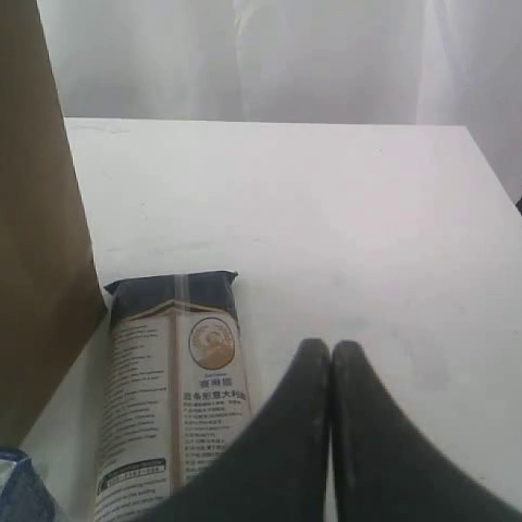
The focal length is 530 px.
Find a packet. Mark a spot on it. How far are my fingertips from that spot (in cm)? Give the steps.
Where the fingertips would meet: at (325, 380), depth ~ 12.0 cm
Packet: at (166, 393), depth ~ 32.8 cm
Forward = object depth - fingertip depth = 32.8 - 12.0 = 20.8 cm
Right of the fingertips ~ -9.7 cm
Down from the fingertips ~ 6.3 cm
Distance = sqrt(forward**2 + right**2 + down**2) = sqrt(20.8**2 + (-9.7)**2 + 6.3**2) = 23.8 cm
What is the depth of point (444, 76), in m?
0.71
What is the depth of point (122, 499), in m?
0.28
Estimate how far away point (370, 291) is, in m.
0.45
